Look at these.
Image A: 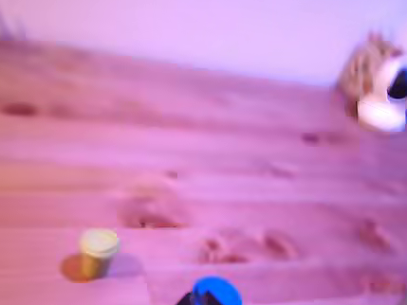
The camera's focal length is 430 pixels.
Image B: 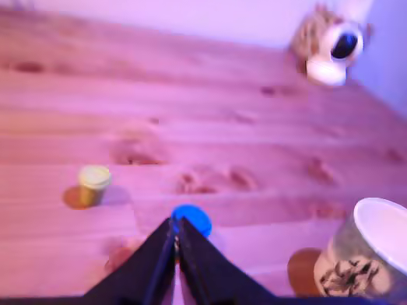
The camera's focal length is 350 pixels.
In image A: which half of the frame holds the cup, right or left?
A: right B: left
B: left
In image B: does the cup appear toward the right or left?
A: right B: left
B: left
